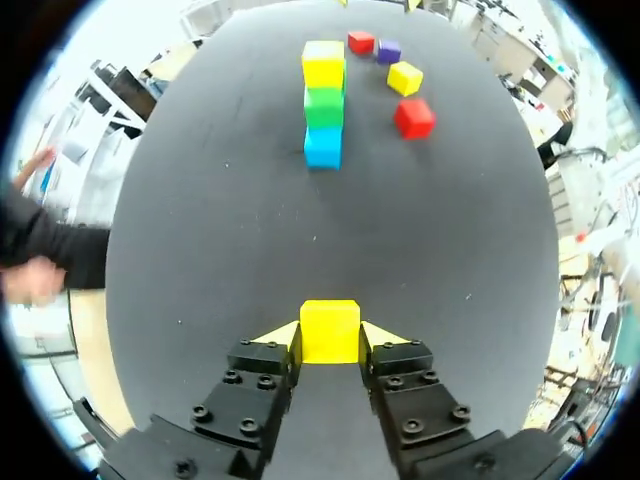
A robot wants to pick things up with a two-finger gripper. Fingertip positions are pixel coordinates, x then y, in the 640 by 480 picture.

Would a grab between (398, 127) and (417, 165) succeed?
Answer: No

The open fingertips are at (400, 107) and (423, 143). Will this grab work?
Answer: Yes

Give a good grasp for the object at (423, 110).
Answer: [[393, 100], [431, 154]]

